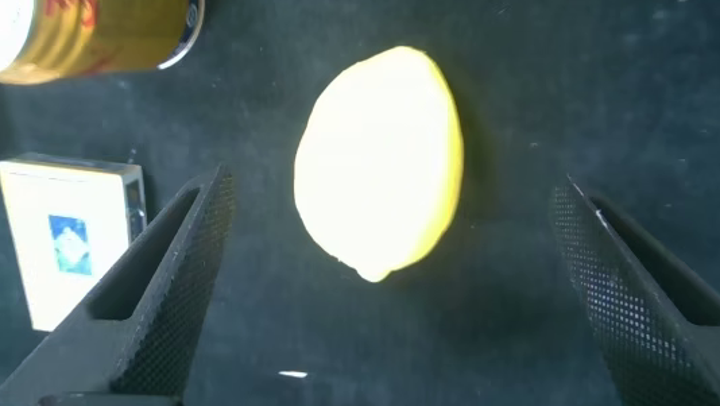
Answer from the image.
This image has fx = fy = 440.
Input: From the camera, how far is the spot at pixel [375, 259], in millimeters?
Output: 164 millimeters.
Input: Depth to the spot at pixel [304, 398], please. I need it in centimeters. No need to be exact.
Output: 26 centimeters.
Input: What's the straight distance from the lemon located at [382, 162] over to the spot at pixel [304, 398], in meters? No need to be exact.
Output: 0.17 meters.
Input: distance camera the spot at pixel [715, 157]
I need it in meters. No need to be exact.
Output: 0.18 meters.
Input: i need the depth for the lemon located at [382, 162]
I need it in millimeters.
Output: 155 millimeters.
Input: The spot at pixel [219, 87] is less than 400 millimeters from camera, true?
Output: Yes.
